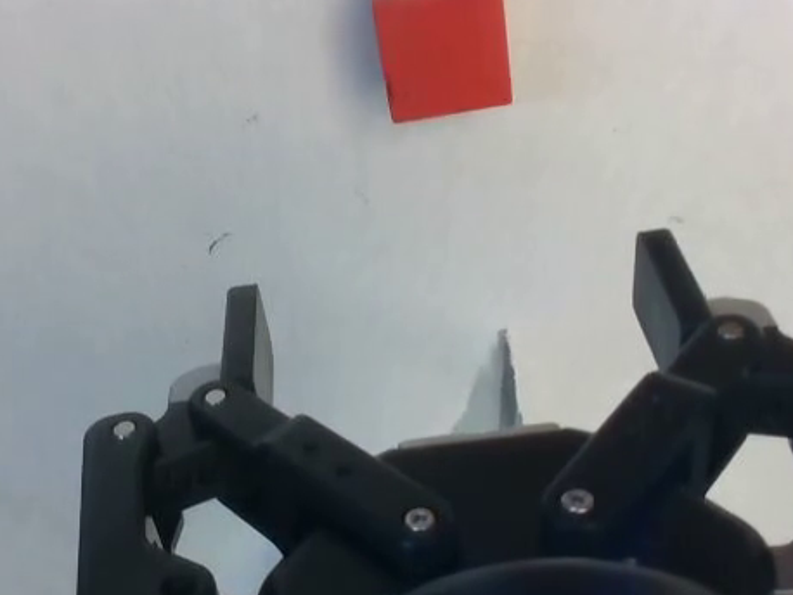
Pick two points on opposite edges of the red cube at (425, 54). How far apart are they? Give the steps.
Real size ~ 4.9 cm
Edge pixels: (379, 60), (508, 45)
Size in the image = sqrt((508 - 379)**2 + (60 - 45)**2) = 130 px
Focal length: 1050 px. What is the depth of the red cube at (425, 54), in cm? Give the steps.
Distance from the camera = focal length * real size / size in the image = 1050 * 4.9 / 130 = 39.6 cm
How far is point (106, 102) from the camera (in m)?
0.487
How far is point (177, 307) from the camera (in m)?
0.561
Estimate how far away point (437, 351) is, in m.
0.565
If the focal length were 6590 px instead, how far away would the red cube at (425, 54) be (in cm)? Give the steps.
Distance from the camera = focal length * real size / size in the image = 6590 * 4.9 / 130 = 248.4 cm
